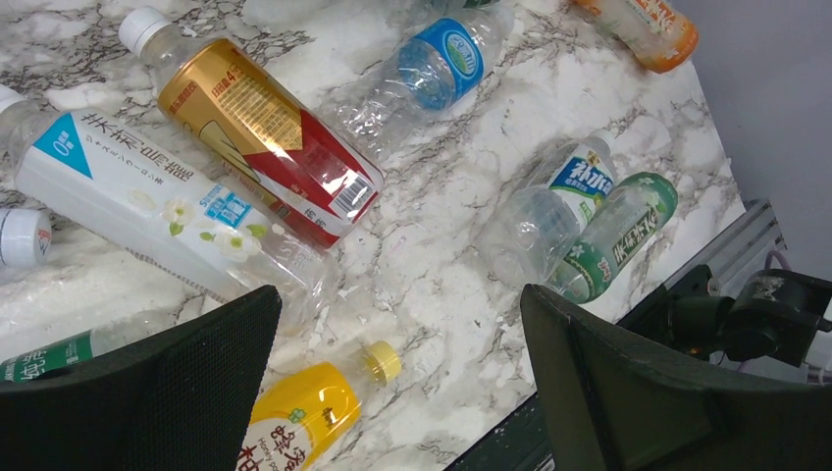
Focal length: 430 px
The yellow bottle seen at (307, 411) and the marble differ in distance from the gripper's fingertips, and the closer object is the yellow bottle.
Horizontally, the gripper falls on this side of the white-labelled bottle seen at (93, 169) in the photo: right
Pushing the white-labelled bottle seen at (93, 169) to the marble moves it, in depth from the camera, farther
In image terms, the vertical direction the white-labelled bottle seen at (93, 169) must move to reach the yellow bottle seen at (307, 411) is down.
